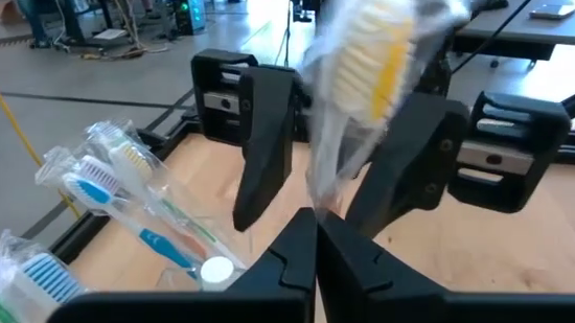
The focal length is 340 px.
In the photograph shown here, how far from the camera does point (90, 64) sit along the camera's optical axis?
359.2 centimetres

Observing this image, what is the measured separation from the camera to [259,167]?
0.136 m

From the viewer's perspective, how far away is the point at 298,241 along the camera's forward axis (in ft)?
0.261

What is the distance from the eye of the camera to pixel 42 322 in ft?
0.449

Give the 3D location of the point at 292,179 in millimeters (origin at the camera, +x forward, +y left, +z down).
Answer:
(467, -6, 24)

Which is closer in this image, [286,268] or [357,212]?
[286,268]

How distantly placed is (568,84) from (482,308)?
3393 mm

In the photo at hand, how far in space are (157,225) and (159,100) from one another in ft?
9.044

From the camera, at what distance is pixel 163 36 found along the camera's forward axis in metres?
4.355

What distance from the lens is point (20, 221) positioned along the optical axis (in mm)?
1648

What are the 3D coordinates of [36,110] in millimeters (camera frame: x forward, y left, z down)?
(2692, 2051, -418)

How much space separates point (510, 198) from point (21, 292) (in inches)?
8.69

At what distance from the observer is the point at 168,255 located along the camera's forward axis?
0.837 ft

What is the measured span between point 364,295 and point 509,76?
3.334 meters

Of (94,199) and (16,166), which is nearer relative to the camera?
(94,199)

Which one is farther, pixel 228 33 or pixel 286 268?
pixel 228 33

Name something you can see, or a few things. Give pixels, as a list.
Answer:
- wrapped toothbrush (372,56)

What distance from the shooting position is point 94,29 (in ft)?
13.847
